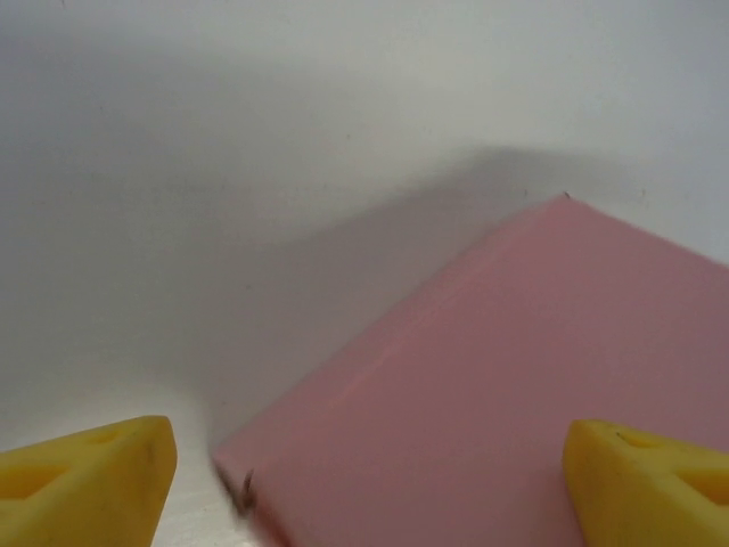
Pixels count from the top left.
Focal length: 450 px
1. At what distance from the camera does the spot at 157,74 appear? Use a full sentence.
The spot at 157,74 has a depth from the camera of 13.3 centimeters.
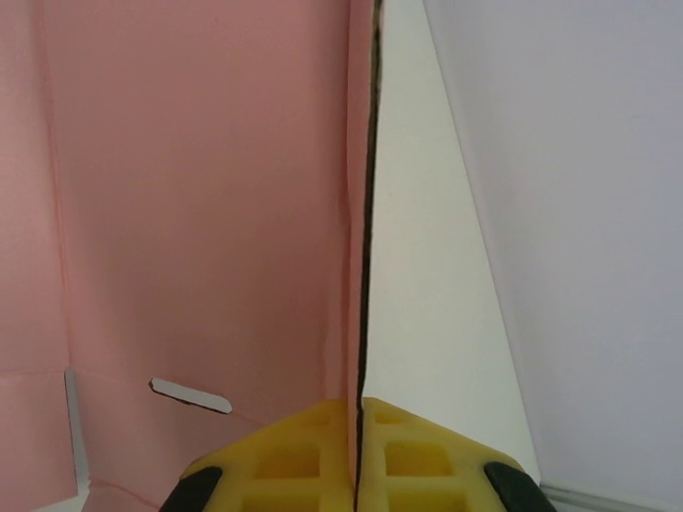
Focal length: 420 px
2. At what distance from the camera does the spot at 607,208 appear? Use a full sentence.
The spot at 607,208 has a depth from the camera of 40.3 centimeters.
